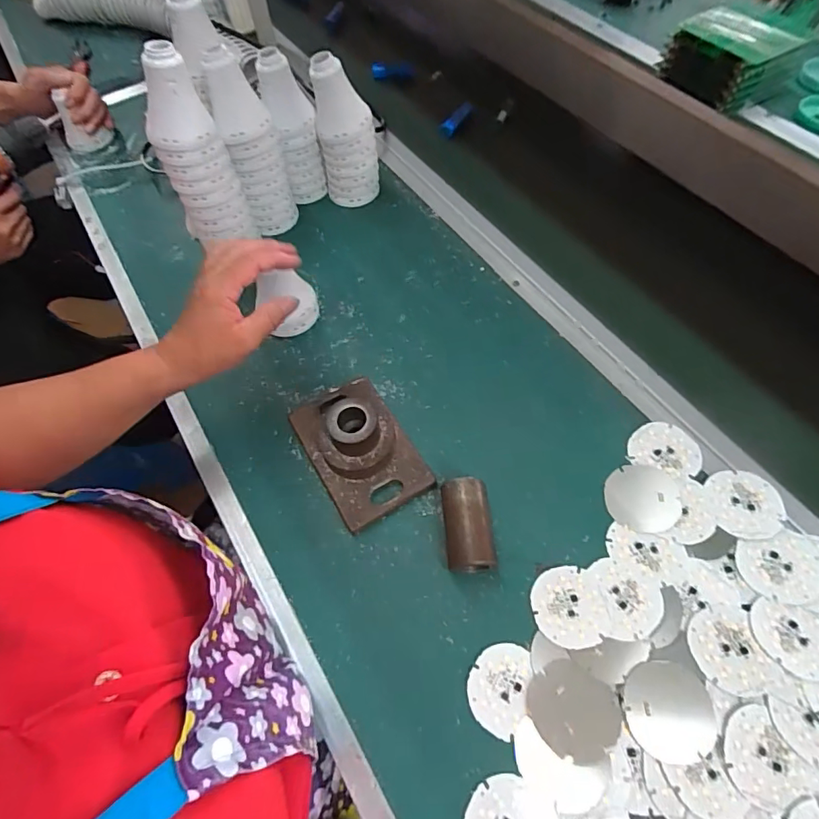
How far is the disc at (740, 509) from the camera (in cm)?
41.2
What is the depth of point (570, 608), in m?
0.381
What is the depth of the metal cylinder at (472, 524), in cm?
40.4
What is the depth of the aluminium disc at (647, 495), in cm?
42.4
